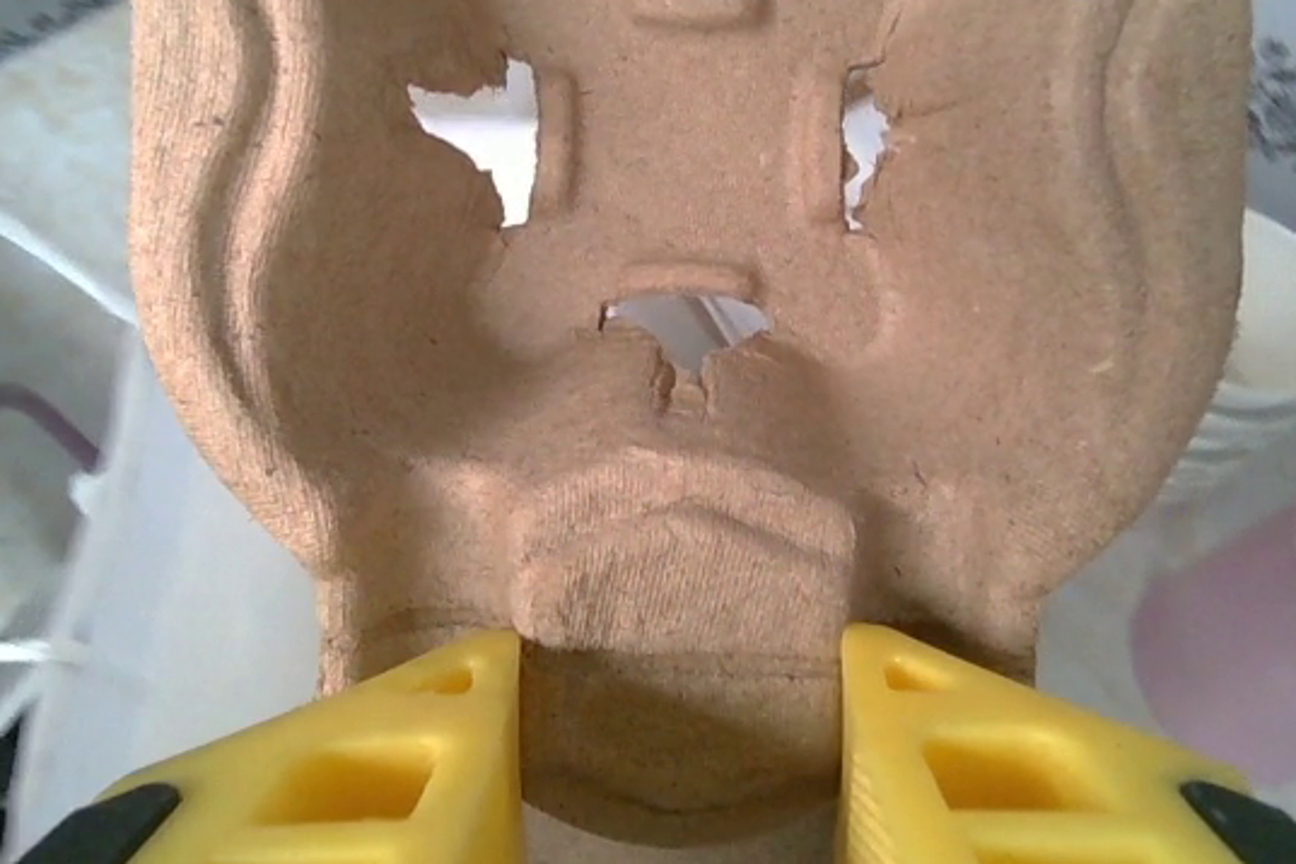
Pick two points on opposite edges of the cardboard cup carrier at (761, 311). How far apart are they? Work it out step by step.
Real span ≈ 10.0 cm
Edge pixels: (138, 311), (1234, 311)
Apparent span = 1234 − 138 = 1096 px
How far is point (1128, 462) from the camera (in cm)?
8.8
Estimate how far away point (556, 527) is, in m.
0.09
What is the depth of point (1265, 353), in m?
0.34
